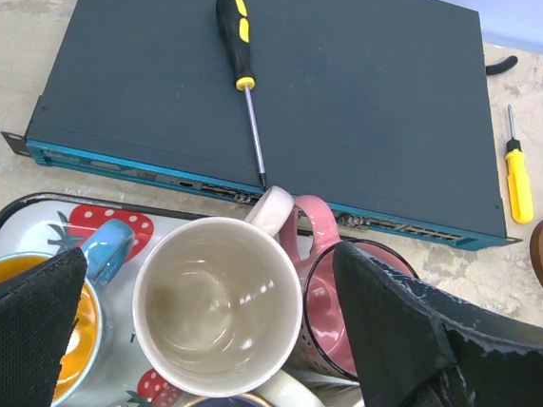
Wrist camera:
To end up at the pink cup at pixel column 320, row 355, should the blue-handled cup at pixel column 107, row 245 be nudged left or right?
Right
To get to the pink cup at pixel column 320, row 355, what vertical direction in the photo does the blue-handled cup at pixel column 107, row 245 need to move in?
Down
